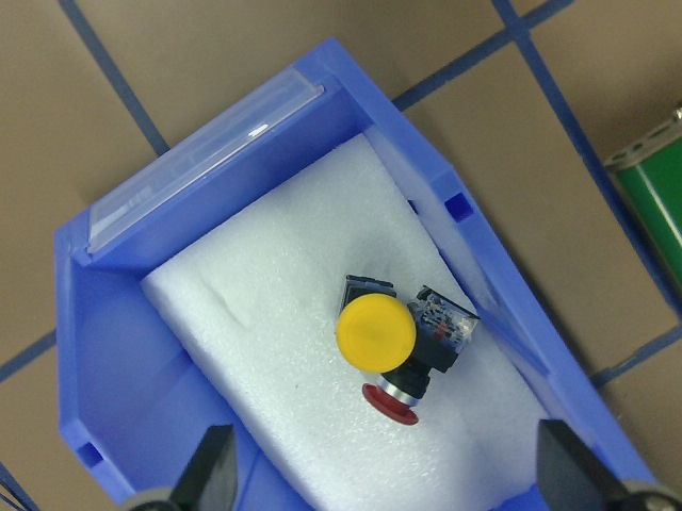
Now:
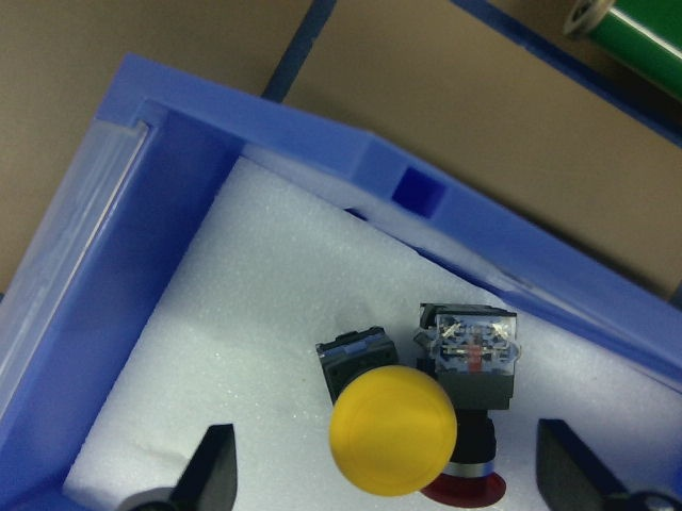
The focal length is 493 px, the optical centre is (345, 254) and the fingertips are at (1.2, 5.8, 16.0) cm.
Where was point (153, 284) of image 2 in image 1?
[267, 183]
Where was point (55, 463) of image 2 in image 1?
[147, 261]
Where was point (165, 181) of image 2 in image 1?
[315, 128]
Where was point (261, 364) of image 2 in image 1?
[304, 268]
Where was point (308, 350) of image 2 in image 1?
[337, 276]
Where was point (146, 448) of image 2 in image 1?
[206, 282]
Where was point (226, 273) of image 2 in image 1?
[313, 200]
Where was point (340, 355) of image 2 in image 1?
[360, 284]
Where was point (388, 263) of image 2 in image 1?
[416, 248]
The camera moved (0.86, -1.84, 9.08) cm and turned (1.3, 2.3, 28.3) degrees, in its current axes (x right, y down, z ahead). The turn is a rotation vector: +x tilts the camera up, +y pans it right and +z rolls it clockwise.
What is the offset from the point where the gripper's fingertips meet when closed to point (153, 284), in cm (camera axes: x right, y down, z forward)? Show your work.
In image 1: (267, 183)
Lens distortion: small
Without the rotation = (267, 183) rotated by (-1.3, -2.3, -28.3) degrees = (226, 244)
Parallax in x = 226 − 153 = 73 px
Pixels from centre = 226 − 345 = -119 px
Depth = (focal length × move right − pixels from centre × move ahead) ÷ parallax = (493 × 0.86 − (-119) × 9.08) ÷ 73 = (423.98 − (-1080.52)) ÷ 73 = 1504.5 ÷ 73 = 20.6 cm
Right of the camera = (x − centre x) × depth ÷ focal length = (153 − 345) × 20.6 ÷ 493 = -8.0 cm
Down from the camera = (y − centre y) × depth ÷ focal length = (284 − 254) × 20.6 ÷ 493 = 1.3 cm
From the fingertips = (right, down, depth) − fingertips = (-8.0, 1.3, 20.6) − (1.2, 5.8, 16.0) = (-9.2, -4.5, 4.6) cm
Between the fingers? no
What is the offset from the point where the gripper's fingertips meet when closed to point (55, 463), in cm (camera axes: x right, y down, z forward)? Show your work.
In image 1: (147, 261)
Lens distortion: small
Without the rotation = (147, 261) rotated by (-1.3, -2.3, -28.3) degrees = (154, 372)
Parallax in x = 154 − 55 = 99 px
Pixels from centre = 154 − 345 = -191 px
Depth = (focal length × move right − pixels from centre × move ahead) ÷ parallax = (493 × 0.86 − (-191) × 9.08) ÷ 99 = (423.98 − (-1734.28)) ÷ 99 = 2158.26 ÷ 99 = 21.8 cm
Right of the camera = (x − centre x) × depth ÷ focal length = (55 − 345) × 21.8 ÷ 493 = -12.8 cm
Down from the camera = (y − centre y) × depth ÷ focal length = (463 − 254) × 21.8 ÷ 493 = 9.2 cm
From the fingertips = (right, down, depth) − fingertips = (-12.8, 9.2, 21.8) − (1.2, 5.8, 16.0) = (-14.0, 3.4, 5.8) cm
Between the fingers? no
